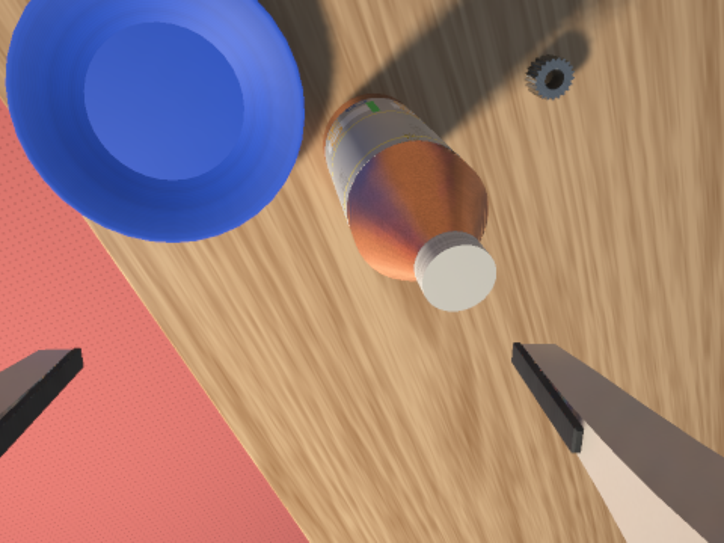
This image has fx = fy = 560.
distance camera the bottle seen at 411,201 246 millimeters, roughly.
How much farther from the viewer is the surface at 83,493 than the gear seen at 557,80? Roughly 1373 millimeters.
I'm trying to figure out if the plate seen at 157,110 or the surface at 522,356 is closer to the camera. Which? The surface at 522,356, it seems.
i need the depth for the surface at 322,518 I'd say 569 millimeters.
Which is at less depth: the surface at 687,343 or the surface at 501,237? The surface at 501,237 is closest.
